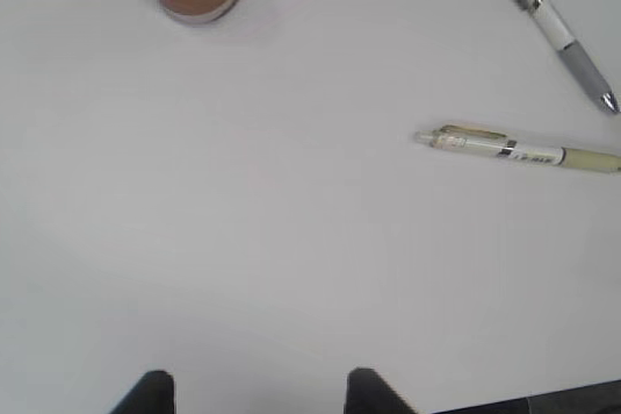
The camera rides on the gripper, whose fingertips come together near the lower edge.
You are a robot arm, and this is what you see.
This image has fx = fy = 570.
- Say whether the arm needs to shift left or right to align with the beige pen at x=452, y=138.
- Right.
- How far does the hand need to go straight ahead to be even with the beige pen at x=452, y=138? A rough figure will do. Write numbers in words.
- Twenty-six centimetres.
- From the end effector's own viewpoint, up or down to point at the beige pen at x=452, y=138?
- Up.
